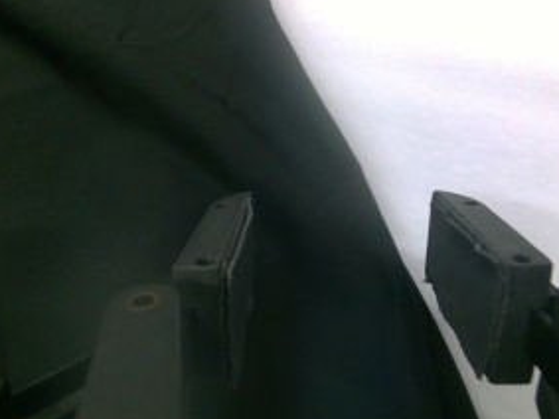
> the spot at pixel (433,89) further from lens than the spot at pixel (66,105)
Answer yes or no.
no
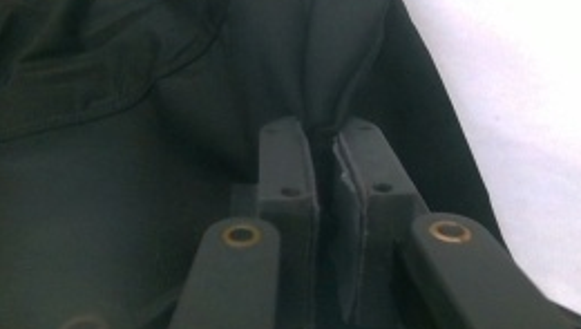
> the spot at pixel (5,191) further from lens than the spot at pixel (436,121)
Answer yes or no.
yes
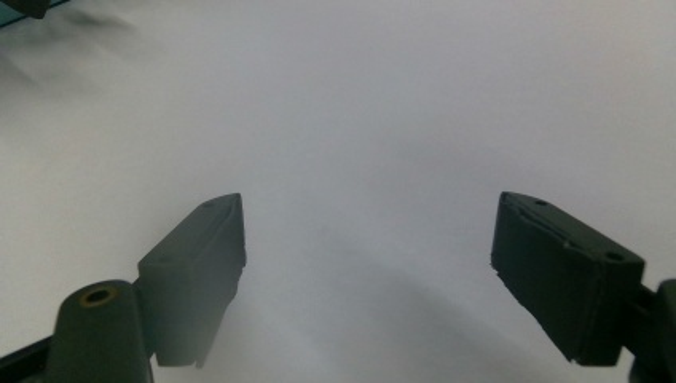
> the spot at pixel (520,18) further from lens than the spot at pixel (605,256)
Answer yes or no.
yes
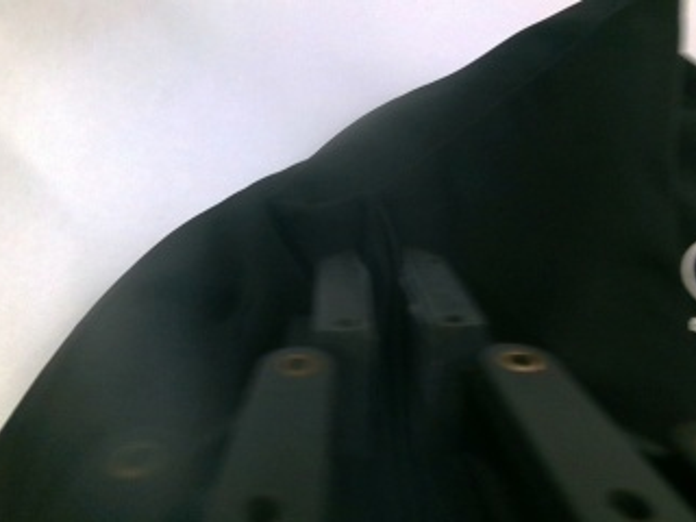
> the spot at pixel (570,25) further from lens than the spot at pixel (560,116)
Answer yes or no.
yes
